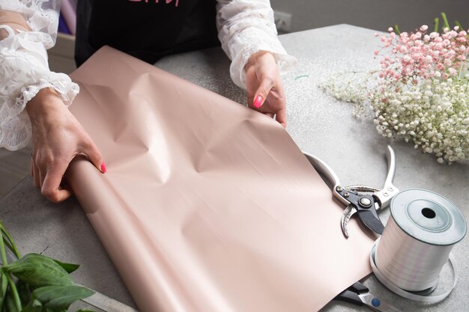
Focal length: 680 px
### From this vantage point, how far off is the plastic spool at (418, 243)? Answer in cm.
around 79.8 cm

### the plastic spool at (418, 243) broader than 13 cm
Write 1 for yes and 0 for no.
0

